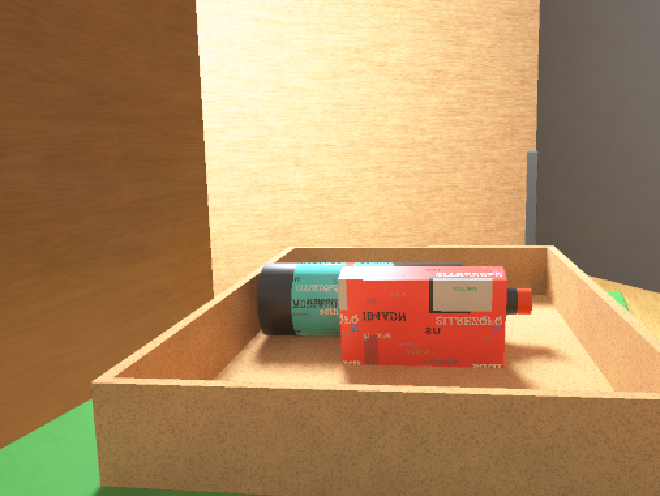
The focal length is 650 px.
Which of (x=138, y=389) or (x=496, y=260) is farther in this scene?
(x=496, y=260)

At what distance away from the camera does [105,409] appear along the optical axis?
0.441 meters

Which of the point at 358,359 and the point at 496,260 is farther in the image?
the point at 496,260

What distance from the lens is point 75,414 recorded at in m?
0.578

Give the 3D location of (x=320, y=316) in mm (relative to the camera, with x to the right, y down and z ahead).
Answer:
(-11, 78, 743)

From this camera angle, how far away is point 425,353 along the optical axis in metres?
0.660

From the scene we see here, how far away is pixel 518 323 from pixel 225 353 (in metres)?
0.372

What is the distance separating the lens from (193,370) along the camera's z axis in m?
0.595

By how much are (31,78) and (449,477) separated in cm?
68.1

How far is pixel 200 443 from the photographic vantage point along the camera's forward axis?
1.422ft

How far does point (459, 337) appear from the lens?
0.649m

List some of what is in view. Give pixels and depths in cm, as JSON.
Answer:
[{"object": "box", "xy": [423, 316], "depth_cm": 64.7}]

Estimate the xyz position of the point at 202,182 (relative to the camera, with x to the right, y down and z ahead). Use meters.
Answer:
(-0.229, -0.118, 1.184)

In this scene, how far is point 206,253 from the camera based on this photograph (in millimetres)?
1202

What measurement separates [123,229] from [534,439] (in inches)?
28.82

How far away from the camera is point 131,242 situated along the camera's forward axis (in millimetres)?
988

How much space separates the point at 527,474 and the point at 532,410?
0.138 feet

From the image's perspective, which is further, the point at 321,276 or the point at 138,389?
the point at 321,276
